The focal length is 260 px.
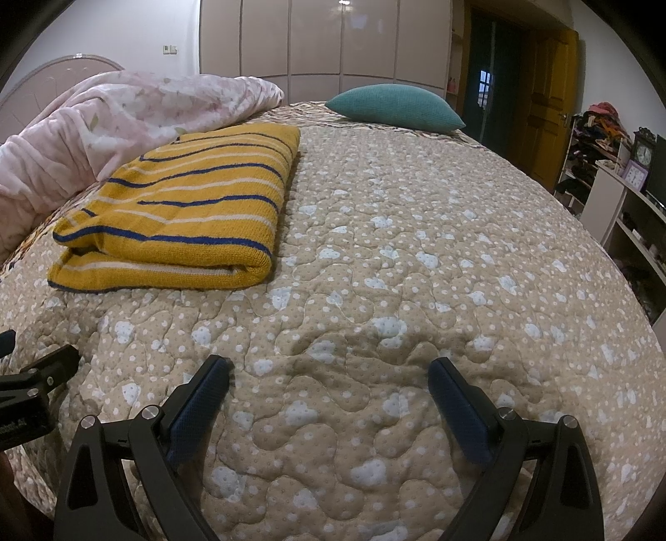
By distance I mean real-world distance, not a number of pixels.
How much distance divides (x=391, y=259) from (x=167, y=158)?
230 millimetres

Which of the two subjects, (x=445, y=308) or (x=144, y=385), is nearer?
(x=144, y=385)

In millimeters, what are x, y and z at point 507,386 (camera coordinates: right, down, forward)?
(82, 46, 89)

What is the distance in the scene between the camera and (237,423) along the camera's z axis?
0.263 ft

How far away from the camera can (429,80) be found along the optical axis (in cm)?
139.5

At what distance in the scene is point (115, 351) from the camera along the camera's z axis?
0.095m

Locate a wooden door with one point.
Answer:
(545, 108)

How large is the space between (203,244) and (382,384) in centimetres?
10.9

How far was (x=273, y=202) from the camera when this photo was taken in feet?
0.494

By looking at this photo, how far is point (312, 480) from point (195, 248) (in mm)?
119

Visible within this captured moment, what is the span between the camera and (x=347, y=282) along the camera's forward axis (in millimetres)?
134

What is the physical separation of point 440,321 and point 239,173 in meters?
0.162

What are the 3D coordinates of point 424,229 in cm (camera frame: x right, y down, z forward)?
(7.2, -4.2, 17.8)

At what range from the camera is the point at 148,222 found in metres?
0.132

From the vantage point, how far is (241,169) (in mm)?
167

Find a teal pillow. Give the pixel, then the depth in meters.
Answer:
(396,108), 0.579 meters

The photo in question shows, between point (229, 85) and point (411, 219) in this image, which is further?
point (229, 85)

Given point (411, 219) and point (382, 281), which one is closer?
point (382, 281)

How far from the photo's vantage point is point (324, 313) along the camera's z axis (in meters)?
0.119
